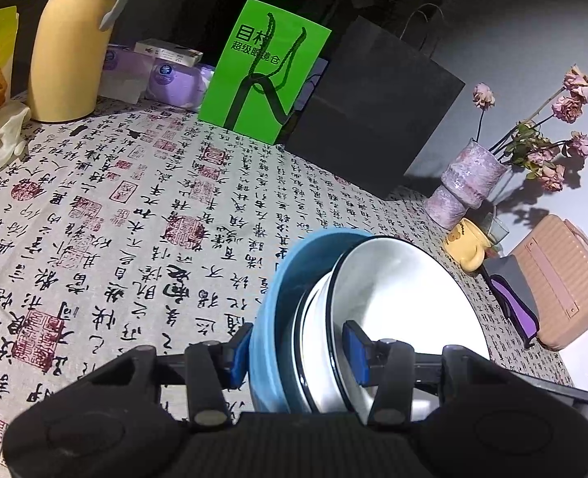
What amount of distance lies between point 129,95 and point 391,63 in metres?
0.540

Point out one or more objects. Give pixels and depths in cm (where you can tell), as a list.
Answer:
- yellow thermos (69, 51)
- green paper bag (261, 72): 55.2 cm
- black paper bag (368, 104): 58.8 cm
- pink case (564, 276)
- yellow mug (466, 243): 63.3 cm
- blue bowl (270, 309)

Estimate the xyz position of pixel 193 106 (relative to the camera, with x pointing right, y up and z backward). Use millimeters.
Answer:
(-224, 296, -609)

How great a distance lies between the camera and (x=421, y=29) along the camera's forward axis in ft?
6.192

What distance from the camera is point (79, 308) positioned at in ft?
0.706

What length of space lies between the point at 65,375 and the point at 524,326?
2.638ft

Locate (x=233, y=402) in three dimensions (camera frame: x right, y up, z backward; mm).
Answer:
(-51, -133, -223)

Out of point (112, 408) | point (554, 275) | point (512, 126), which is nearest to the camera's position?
point (112, 408)

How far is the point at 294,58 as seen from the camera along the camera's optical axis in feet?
1.761

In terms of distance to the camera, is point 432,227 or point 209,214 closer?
point 209,214

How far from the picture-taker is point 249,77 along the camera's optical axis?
557 mm

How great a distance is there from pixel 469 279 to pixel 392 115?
0.410 meters

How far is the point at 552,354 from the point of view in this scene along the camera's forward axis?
0.583 meters

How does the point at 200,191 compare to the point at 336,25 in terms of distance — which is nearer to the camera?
the point at 200,191

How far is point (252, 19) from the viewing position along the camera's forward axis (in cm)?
48.2

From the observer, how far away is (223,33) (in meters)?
3.481

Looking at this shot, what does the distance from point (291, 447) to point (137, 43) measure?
690mm

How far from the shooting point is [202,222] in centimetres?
37.1
